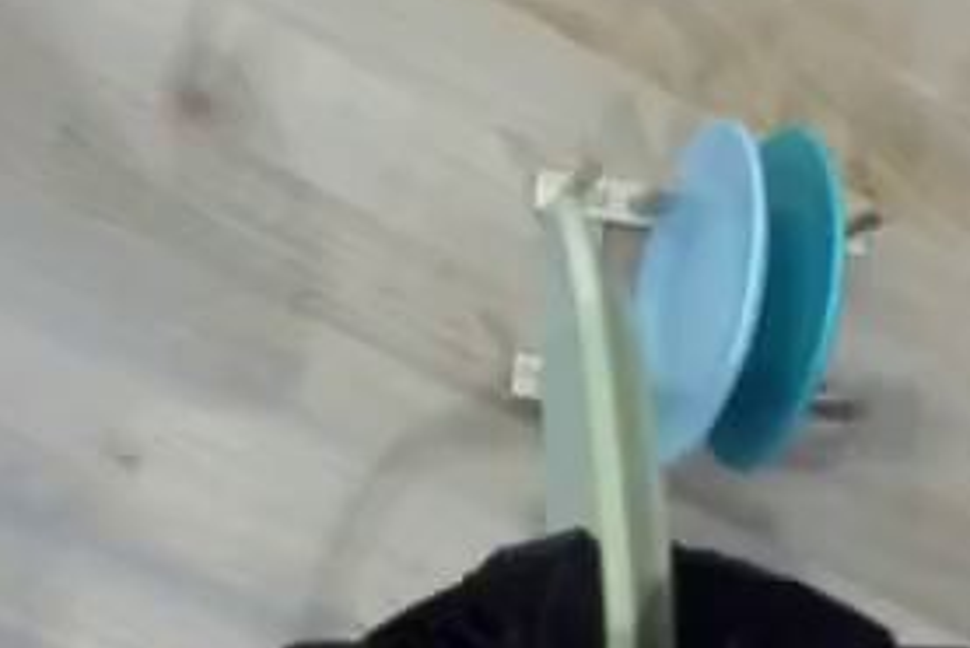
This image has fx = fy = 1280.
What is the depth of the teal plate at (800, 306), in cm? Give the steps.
True size ≈ 10.5 cm
Opposite edges: (758, 468), (817, 137)
Size in pixels = √((817 − 758)² + (468 − 137)²) = 336 px
Depth = focal length × true size ÷ size in pixels = 1280 × 10.5 ÷ 336 = 40.0 cm
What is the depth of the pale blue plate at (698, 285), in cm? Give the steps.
True size ≈ 11.0 cm
Opposite edges: (674, 462), (722, 122)
Size in pixels = √((722 − 674)² + (462 − 122)²) = 343 px
Depth = focal length × true size ÷ size in pixels = 1280 × 11.0 ÷ 343 = 41.0 cm
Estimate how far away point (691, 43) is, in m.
0.48
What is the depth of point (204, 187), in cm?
46.3
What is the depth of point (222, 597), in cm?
47.3
